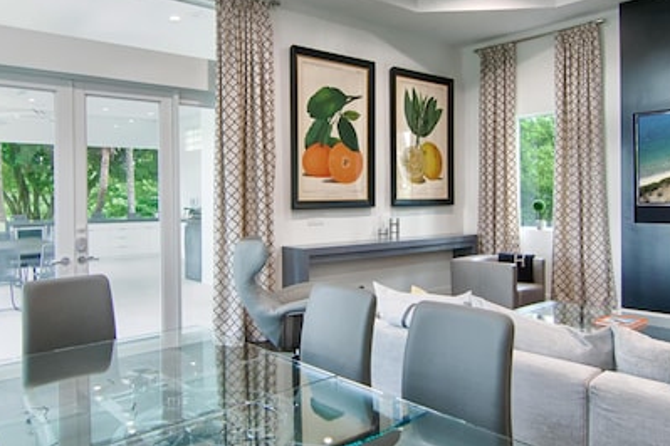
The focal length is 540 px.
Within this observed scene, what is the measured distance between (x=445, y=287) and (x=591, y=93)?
2751 mm

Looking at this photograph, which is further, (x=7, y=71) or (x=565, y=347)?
(x=7, y=71)

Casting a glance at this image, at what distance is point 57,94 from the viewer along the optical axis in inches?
161

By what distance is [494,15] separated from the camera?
222 inches

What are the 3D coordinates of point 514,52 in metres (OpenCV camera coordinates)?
(2.11, -2.01, 6.31)

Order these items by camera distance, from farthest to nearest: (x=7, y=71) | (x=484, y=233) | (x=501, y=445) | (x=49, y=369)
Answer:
(x=484, y=233)
(x=7, y=71)
(x=49, y=369)
(x=501, y=445)

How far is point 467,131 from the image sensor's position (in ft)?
22.7

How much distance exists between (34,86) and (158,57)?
0.96 metres

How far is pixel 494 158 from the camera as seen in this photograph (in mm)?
6506

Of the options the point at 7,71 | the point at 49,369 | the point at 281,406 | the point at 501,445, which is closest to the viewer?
the point at 501,445

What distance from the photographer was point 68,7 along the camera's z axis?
13.6ft

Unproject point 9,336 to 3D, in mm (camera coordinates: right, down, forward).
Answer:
(-2389, 825, 3976)

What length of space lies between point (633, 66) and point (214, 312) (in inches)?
182

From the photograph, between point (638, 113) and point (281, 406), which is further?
point (638, 113)

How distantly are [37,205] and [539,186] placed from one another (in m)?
5.15

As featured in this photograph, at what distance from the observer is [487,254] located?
657 centimetres

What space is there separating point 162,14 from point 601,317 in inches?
174

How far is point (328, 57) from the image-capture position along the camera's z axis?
5.43 meters

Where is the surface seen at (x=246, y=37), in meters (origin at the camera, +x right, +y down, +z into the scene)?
(-0.79, -1.64, 4.70)

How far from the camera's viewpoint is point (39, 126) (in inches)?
159

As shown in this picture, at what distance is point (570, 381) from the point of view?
218 cm

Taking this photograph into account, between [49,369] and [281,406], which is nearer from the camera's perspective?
[281,406]

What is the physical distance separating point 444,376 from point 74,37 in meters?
3.64
